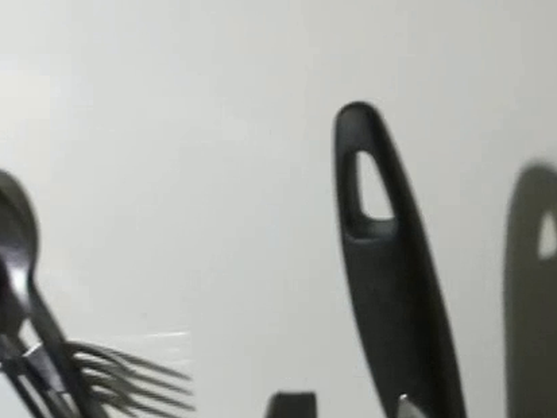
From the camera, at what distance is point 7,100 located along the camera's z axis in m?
0.405

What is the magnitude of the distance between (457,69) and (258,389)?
147 mm

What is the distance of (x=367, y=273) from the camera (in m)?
0.281

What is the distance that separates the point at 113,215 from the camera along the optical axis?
39.6 centimetres

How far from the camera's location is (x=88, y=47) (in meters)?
0.384

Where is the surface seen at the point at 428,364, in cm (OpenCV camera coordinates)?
(4.4, 4.6, 28.6)

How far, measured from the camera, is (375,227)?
0.915 ft

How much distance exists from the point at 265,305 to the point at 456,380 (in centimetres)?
10.2

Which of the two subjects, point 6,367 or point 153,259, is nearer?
point 153,259

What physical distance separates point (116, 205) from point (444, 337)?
6.23 inches

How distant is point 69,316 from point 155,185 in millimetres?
73

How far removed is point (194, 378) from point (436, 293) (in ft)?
0.475

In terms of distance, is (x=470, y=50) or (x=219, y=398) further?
(x=219, y=398)

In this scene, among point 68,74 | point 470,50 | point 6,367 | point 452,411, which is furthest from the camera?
point 6,367

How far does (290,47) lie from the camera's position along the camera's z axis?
34.8 centimetres

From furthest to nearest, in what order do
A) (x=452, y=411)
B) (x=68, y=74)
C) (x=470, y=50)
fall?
(x=68, y=74) > (x=470, y=50) > (x=452, y=411)

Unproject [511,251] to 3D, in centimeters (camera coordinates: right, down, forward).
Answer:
(7.9, 1.4, 32.8)

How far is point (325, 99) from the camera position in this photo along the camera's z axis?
346mm

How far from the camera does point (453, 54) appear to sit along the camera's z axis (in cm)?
32.2

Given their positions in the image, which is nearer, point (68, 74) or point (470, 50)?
point (470, 50)

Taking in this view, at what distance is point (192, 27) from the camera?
362 mm

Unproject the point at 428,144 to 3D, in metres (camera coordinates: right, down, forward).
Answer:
(0.051, -0.021, 0.333)

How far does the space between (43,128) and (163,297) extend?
7.9cm
